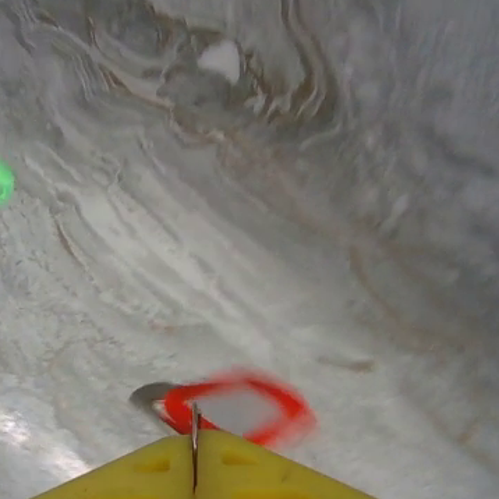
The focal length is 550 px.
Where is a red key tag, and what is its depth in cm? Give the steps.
Position in the image: (232, 409)
Edge pixels: (139, 388), (314, 417)
Span in pixels = sqrt((314 - 139)^2 + (417 - 388)^2) = 177 px
Actual span ≈ 7.6 cm
Depth = focal length * actual span / span in pixels = 550 * 7.6 / 177 = 23.6 cm
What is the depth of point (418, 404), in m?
0.221
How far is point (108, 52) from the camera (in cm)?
26.6
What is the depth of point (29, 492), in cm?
24.3
